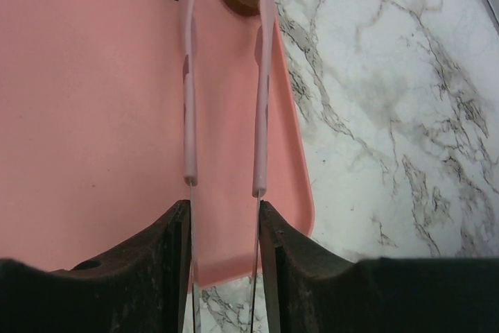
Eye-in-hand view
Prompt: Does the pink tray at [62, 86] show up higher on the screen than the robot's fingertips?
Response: Yes

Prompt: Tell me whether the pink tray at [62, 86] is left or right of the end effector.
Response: Left

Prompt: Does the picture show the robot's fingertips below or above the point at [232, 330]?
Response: Above

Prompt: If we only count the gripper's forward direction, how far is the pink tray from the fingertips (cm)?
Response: 7.0 centimetres

